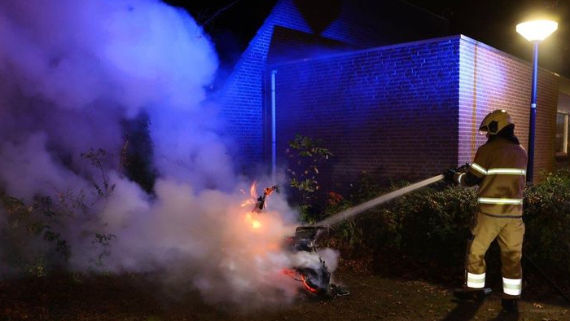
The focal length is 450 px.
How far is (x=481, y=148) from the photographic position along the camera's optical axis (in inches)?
192

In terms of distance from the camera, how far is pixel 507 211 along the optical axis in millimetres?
4637

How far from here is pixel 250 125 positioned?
10.1 m

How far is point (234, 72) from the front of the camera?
968 centimetres

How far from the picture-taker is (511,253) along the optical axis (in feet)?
15.3

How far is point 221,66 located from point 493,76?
5.47m

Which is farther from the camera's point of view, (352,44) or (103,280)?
(352,44)

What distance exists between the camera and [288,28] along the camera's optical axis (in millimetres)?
11081

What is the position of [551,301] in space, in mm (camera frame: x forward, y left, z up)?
(4963, -2983, -1570)

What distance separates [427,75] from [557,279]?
412cm

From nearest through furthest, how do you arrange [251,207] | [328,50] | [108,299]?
[108,299]
[251,207]
[328,50]

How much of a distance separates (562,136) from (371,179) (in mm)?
10177

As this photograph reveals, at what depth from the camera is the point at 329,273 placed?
16.4ft

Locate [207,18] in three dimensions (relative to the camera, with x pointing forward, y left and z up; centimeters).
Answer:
(865, 151, 276)

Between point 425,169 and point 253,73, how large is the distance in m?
4.43

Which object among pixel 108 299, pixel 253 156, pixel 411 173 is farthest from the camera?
pixel 253 156

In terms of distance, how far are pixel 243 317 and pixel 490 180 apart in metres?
2.94

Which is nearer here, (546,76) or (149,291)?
(149,291)

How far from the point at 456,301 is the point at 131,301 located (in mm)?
3530

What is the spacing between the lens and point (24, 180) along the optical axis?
5.27 metres

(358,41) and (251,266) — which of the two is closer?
(251,266)

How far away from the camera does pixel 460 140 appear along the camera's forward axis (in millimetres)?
7804

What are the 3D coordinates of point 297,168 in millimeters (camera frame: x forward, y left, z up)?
(9906, -281, -171)
